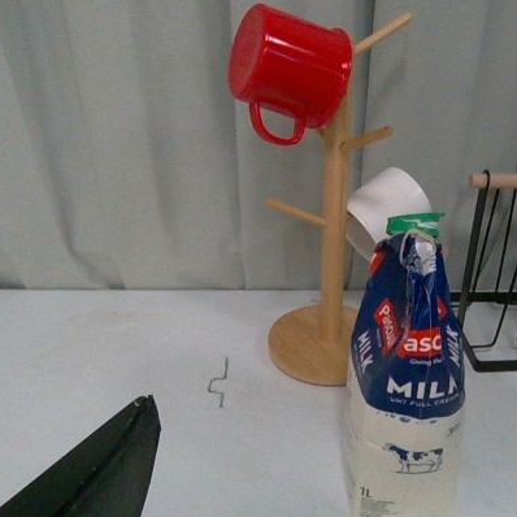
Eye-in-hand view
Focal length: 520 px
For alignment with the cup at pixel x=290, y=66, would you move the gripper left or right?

left

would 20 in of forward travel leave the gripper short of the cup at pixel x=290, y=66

no

